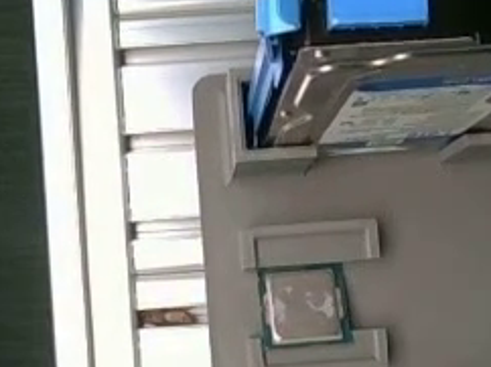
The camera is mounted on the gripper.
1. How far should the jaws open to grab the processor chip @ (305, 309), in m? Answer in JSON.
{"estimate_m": 0.036}
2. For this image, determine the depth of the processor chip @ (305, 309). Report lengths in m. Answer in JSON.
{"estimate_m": 0.345}
